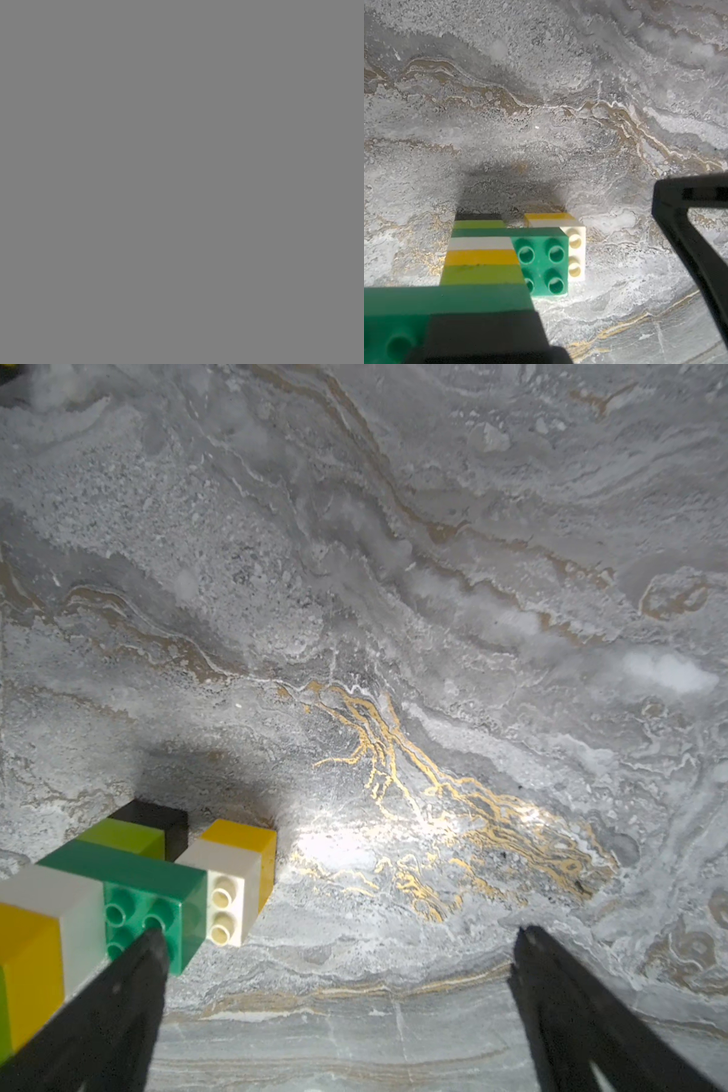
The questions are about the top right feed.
Input: Which one's further back, the spot at column 394, row 332 or the spot at column 469, row 126?
Output: spot at column 469, row 126
Input: If I drew a straight line from the spot at column 469, row 126 to the spot at column 687, row 74, how long would it be? (Unit: centimetres) Digits only.
Output: 14.5
Input: Can you tell me whether the spot at column 445, row 67 or the spot at column 552, row 318 is closer to the camera?
Output: spot at column 445, row 67
